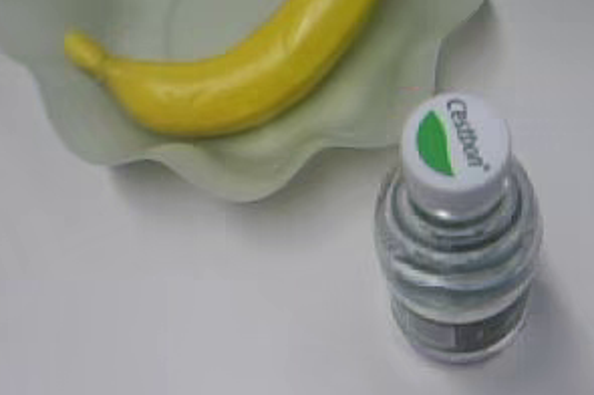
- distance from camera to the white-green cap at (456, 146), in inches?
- Around 10.9 in.
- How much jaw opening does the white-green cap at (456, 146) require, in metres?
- About 0.030 m across.
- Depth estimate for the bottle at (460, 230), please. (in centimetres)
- 30.7 cm.
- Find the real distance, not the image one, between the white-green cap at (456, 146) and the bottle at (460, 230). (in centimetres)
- My estimate is 3.6 cm.
